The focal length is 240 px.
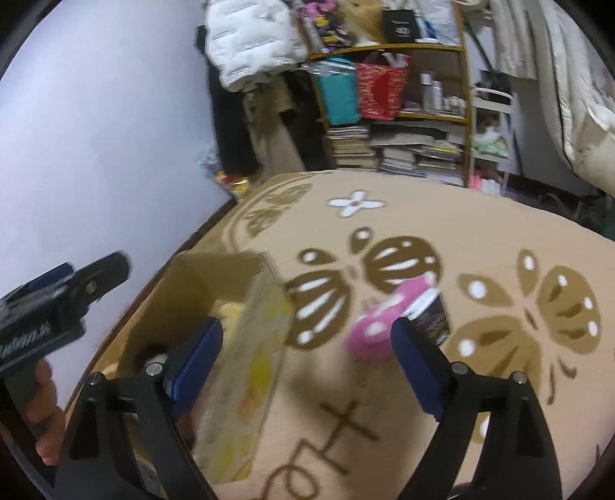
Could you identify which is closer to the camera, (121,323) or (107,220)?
(107,220)

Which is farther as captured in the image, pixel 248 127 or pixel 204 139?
pixel 204 139

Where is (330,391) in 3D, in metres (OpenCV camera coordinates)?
(0.026, 0.152, 0.233)

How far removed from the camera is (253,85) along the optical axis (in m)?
0.817

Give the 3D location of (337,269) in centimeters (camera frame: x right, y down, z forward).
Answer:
(4.4, 2.1, 34.3)

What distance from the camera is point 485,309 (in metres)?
0.236

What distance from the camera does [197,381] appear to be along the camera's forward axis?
0.253ft

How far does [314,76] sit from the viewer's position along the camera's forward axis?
2.665ft

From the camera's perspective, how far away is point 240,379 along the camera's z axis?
18.5cm

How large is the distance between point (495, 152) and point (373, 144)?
0.574m

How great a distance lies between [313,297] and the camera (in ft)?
1.059

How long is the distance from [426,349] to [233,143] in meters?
1.153

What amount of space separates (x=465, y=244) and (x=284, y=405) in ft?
1.129

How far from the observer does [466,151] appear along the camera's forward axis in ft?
2.632

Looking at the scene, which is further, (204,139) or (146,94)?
(204,139)

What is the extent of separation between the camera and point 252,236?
0.472m

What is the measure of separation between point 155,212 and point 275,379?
1103mm

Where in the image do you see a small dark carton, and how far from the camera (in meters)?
[432, 314], 0.207 meters
